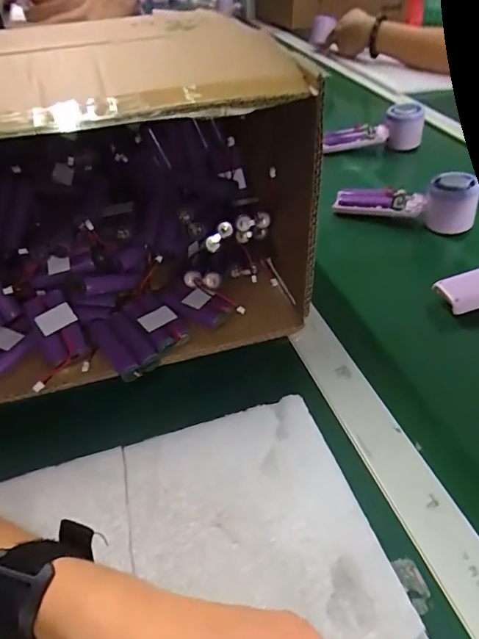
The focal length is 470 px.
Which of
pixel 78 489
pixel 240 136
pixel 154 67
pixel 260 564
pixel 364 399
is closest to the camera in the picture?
pixel 260 564

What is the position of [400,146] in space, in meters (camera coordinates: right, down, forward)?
(0.260, -0.280, 0.758)

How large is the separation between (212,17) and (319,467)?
0.399m

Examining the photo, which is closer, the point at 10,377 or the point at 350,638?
the point at 350,638

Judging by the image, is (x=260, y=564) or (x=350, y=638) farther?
(x=260, y=564)

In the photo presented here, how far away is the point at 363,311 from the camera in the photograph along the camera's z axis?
521 mm

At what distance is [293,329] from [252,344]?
42mm

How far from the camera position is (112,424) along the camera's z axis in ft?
1.380

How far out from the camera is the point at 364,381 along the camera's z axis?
0.392 m

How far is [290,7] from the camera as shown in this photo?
1.444m

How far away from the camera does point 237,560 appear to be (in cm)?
28.5

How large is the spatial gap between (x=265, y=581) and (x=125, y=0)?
1185mm

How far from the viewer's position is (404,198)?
582 millimetres

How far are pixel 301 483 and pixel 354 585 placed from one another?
0.220ft

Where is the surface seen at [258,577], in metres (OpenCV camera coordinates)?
(0.011, 0.154, 0.279)

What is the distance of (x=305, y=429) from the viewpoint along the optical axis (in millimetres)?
346

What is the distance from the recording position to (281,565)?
0.283 metres

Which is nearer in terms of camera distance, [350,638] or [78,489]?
[350,638]

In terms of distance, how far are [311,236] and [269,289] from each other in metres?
0.097

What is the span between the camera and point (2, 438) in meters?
0.398

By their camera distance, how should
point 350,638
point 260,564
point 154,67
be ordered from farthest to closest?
point 154,67 → point 260,564 → point 350,638

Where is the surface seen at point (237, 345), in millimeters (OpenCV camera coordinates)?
(-2, 24, 429)

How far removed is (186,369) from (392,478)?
7.55 inches
